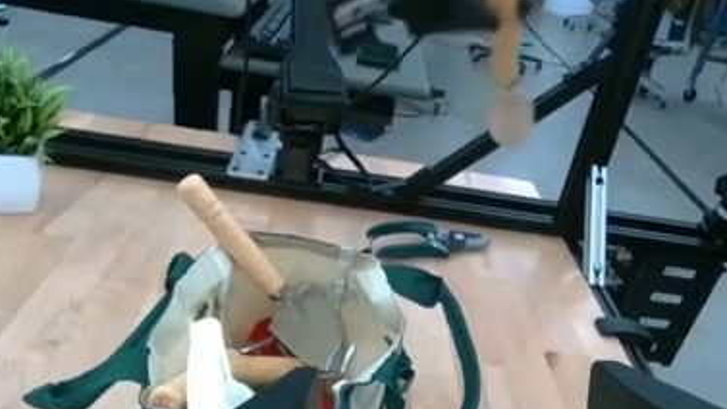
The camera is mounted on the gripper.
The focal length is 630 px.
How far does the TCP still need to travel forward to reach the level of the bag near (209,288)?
Approximately 25.6 cm.
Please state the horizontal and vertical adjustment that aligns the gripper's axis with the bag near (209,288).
Move 12.2 cm left and 8.1 cm down.
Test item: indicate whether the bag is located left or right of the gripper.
Easy: left.
